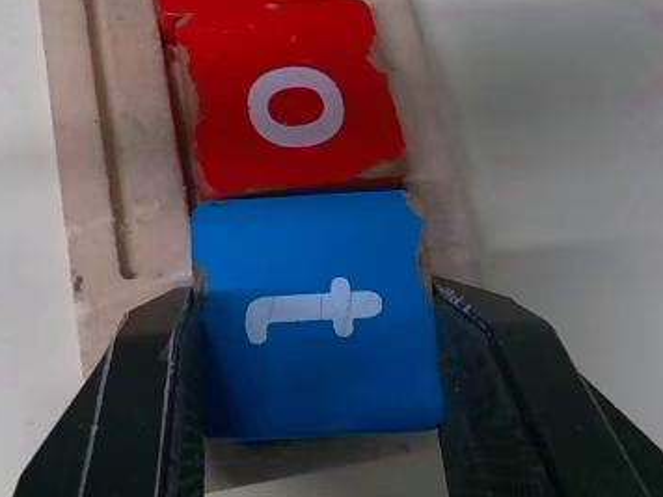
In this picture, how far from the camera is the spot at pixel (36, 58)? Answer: 0.132 m
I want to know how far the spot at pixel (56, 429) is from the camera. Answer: 0.065 m
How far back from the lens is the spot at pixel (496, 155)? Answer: 0.138 m
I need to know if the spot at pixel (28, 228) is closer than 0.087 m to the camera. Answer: no
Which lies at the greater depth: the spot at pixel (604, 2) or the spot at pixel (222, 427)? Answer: the spot at pixel (604, 2)
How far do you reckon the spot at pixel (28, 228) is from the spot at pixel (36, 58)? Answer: 0.033 m
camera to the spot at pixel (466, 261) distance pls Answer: 0.130 m
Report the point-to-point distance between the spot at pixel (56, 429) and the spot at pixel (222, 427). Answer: 0.028 m
